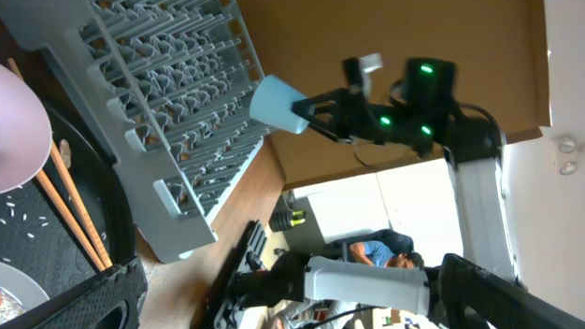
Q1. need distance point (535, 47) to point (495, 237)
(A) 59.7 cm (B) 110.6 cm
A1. A

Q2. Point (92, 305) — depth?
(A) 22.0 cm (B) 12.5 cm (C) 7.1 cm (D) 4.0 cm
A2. C

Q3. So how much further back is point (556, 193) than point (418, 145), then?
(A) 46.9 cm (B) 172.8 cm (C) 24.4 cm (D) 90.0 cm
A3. B

